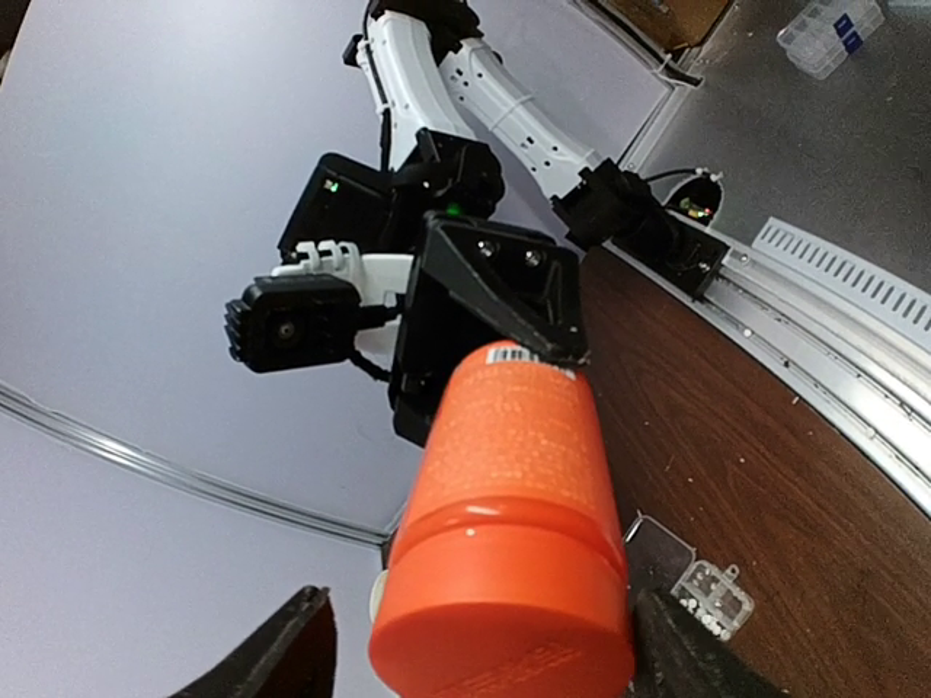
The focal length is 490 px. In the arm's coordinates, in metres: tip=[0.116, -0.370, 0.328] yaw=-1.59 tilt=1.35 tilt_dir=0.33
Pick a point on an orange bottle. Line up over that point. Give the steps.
Orange bottle: pixel (505, 599)
Spot straight below the gripper: (484, 617)
Error right in the image ≈ 0.025 m
Error up in the image ≈ -0.004 m
Image right, in the arm's axes = (cos(yaw), sin(yaw)) = (cos(-1.59), sin(-1.59)) = (-0.019, -1.000)
Image up, in the arm's axes = (-sin(yaw), cos(yaw)) = (1.000, -0.019)
Move = error right * image right + error up * image up = 0.025 * (-0.019, -1.000) + (-0.004) * (1.000, -0.019) = (-0.004, -0.025) m
New position = tip + move = (0.116, -0.370) + (-0.004, -0.025) = (0.112, -0.395) m
Distance to move = sqrt((-0.004)^2 + (-0.025)^2) = 0.025 m
Lined up before moving (within 0.02 m)? 0.025 >= 0.02, so no
